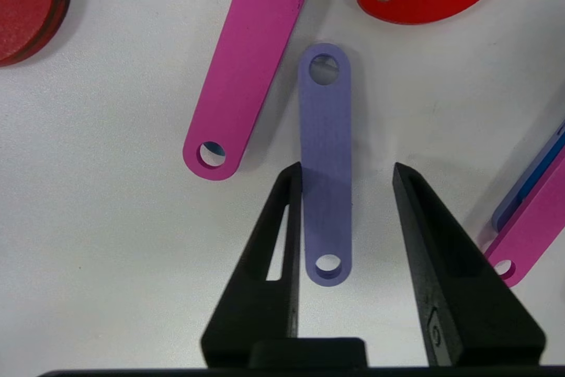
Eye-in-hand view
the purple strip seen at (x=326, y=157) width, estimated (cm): 1.8
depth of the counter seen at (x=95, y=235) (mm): 134
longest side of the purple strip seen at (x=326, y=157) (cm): 8.7
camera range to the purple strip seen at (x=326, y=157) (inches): 4.7
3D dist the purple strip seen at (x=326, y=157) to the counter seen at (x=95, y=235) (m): 0.098
